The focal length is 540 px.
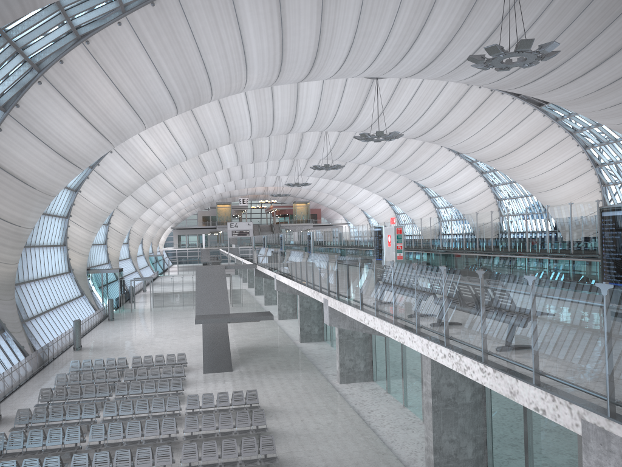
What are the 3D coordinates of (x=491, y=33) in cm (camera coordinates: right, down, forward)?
(999, -1107, 2989)

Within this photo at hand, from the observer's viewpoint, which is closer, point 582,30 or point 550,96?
point 582,30

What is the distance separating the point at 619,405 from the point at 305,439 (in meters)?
14.4

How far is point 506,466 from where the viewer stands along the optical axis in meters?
13.7

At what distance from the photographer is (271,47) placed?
91.4 ft

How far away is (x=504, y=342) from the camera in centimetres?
568

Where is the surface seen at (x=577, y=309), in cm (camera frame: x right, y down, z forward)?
(225, 64, 455)

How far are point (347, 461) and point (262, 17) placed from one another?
20045mm

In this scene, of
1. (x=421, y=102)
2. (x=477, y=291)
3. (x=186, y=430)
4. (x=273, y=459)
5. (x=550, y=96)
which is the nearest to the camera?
(x=477, y=291)

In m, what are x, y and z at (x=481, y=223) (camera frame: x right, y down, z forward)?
(5.81, -0.34, 18.32)

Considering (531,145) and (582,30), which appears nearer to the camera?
(582,30)

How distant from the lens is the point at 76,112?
2562cm

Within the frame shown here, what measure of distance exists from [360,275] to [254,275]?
23054 millimetres

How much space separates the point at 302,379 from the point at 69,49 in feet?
57.8

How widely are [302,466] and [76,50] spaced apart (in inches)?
758

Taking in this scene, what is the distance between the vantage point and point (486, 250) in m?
17.5

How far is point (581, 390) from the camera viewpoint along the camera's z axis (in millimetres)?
4529

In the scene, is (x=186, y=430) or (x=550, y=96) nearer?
(x=186, y=430)

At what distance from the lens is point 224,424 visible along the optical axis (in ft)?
56.8

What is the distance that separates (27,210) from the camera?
27.7 metres

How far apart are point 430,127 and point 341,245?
1967cm

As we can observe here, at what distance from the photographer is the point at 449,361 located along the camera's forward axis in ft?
23.0

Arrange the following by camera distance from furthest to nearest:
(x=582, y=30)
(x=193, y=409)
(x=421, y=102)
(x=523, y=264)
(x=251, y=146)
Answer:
(x=251, y=146) > (x=421, y=102) > (x=582, y=30) > (x=193, y=409) > (x=523, y=264)
